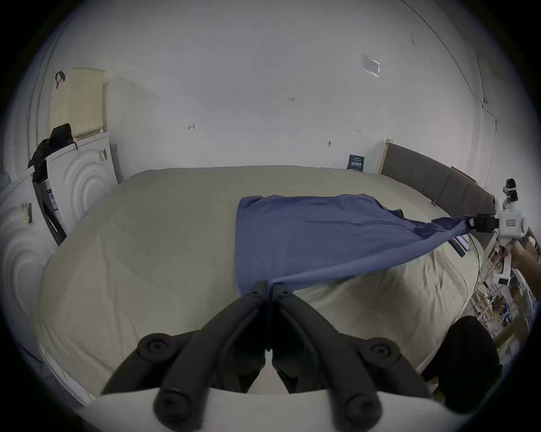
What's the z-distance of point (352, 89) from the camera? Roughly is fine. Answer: 34 in.
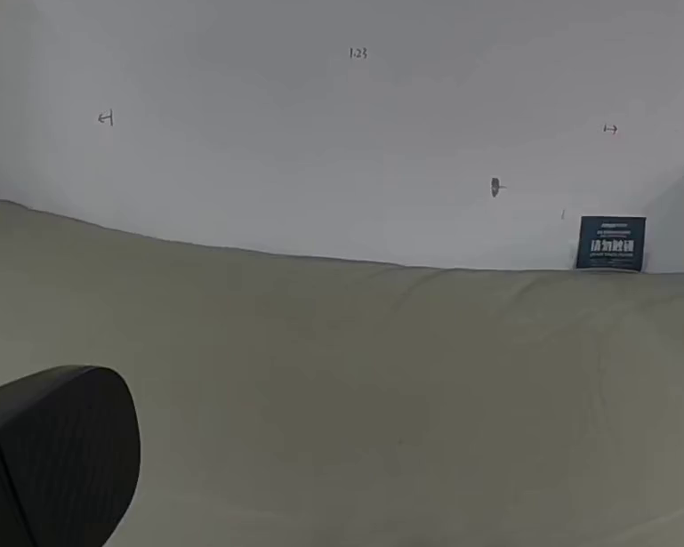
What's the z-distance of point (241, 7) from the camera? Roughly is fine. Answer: 41 in.
